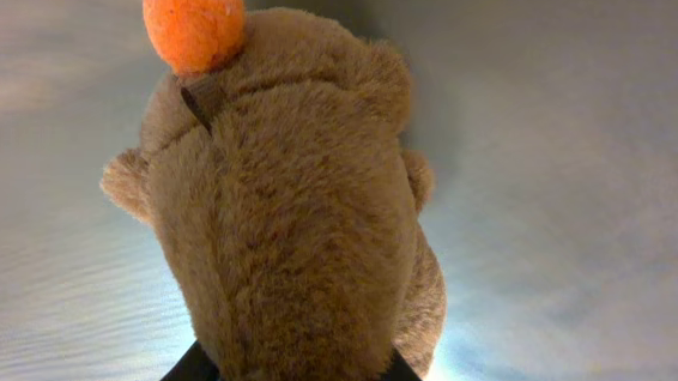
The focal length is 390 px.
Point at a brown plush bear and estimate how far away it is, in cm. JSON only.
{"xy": [272, 181], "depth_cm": 7.3}
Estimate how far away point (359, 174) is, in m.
0.076
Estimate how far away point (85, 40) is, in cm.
17.3
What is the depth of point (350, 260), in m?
0.070
